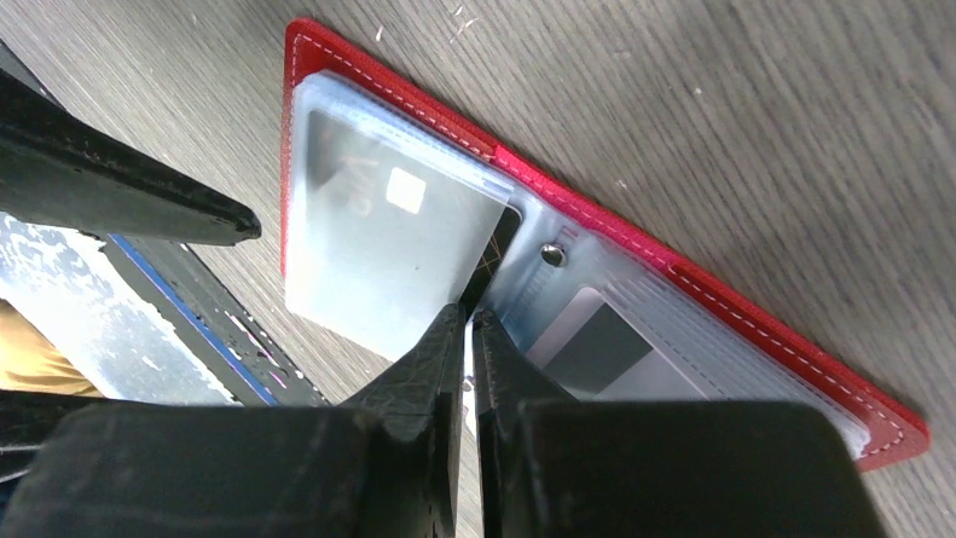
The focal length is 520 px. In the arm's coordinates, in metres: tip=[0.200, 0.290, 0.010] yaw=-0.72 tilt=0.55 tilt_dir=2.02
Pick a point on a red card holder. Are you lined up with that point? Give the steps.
Red card holder: at (319, 51)
Where the gripper would land: (474, 309)
Gap right in the picture ≈ -0.039 m
Gap up in the picture ≈ 0.068 m
Picture right, in the arm's axes = (cos(yaw), sin(yaw)) = (cos(-0.72), sin(-0.72)) = (0.752, -0.659)
Picture up, in the arm's axes = (-sin(yaw), cos(yaw)) = (0.659, 0.752)
Move = gap right · picture right + gap up · picture up = -0.039 · (0.752, -0.659) + 0.068 · (0.659, 0.752) = (0.015, 0.077) m
Target = tip + move = (0.200, 0.290) + (0.015, 0.077) = (0.215, 0.367) m
Length of the move = √(0.015² + 0.077²) = 0.078 m
Lined up (within 0.02 m)? 0.078 ≥ 0.02, so no
